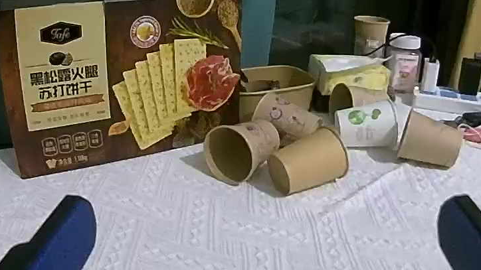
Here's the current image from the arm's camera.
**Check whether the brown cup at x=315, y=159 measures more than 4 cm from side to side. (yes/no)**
yes

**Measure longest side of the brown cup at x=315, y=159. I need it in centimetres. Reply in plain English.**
Probably 9.3 cm.

